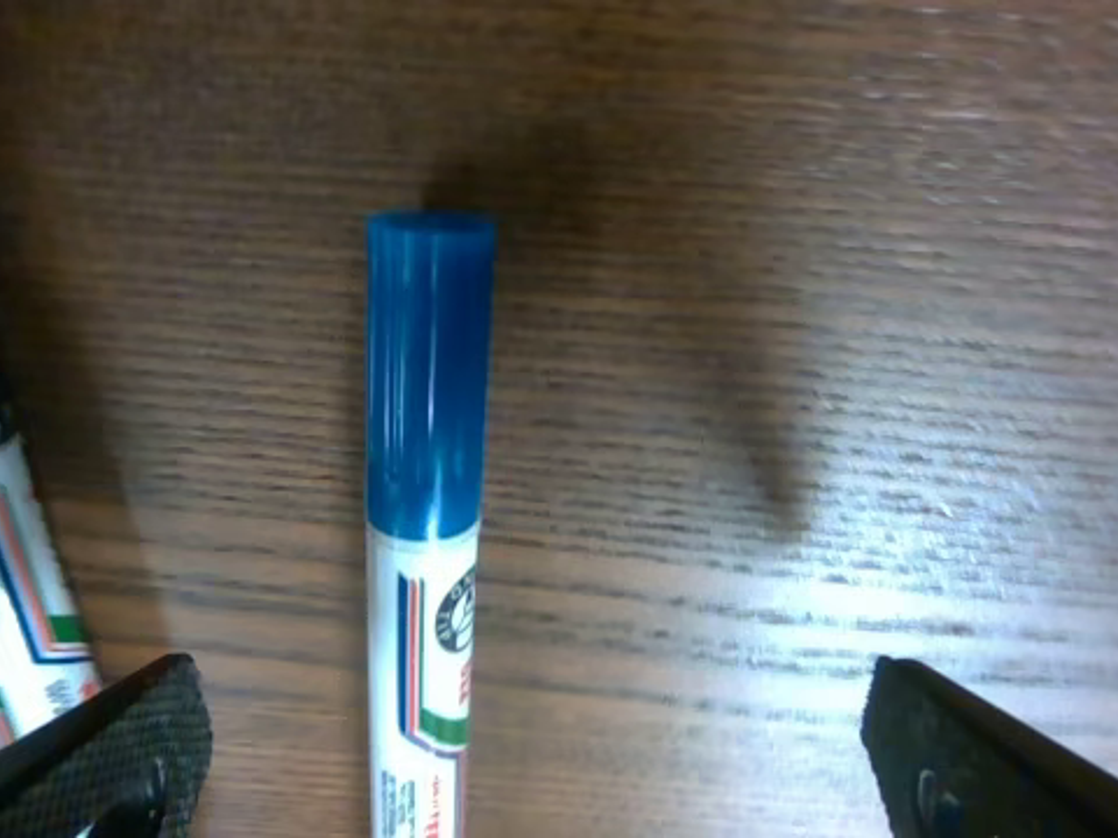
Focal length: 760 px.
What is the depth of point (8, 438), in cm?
10.1
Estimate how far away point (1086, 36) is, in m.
0.08
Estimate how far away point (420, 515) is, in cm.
9.3
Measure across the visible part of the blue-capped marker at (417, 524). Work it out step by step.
True size ~ 1.4 cm
Endpoints: (368, 524), (478, 525)
Apparent size = sqrt((478 - 368)**2 + (525 - 524)**2) = 110 px
